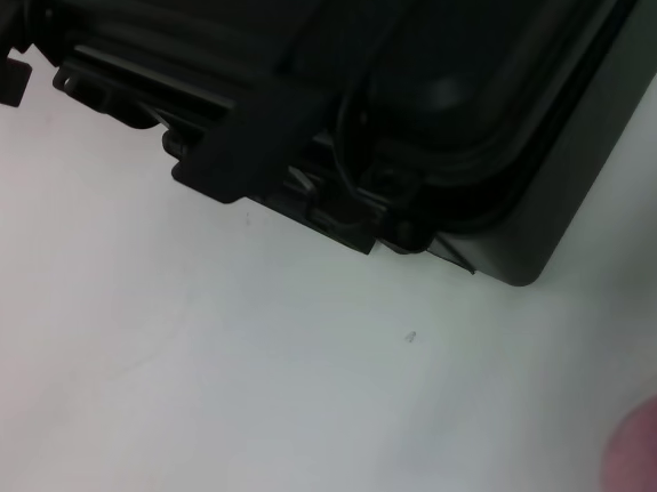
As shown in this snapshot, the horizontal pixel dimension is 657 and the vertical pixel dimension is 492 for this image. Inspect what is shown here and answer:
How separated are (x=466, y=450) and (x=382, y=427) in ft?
0.123

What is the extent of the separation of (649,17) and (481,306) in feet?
0.427

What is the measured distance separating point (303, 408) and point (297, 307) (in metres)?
0.048

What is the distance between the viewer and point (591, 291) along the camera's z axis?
301 mm

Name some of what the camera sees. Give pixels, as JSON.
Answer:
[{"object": "handle", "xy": [222, 142]}]

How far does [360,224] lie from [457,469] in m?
0.114

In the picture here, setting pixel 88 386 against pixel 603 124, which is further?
pixel 88 386

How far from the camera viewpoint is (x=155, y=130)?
0.437 metres

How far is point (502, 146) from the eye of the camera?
0.607ft

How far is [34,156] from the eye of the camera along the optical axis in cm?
47.6

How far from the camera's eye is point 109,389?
38.2cm

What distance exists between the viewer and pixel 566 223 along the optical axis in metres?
0.299

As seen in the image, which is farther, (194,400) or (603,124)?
(194,400)

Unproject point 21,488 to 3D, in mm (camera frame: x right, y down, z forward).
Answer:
(-168, 133, 386)

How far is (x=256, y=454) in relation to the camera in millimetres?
335

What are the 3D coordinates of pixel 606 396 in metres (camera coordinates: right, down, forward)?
(0.111, 0.060, 0.291)

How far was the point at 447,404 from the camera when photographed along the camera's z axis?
0.310 meters

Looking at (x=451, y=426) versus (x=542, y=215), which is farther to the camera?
(x=451, y=426)
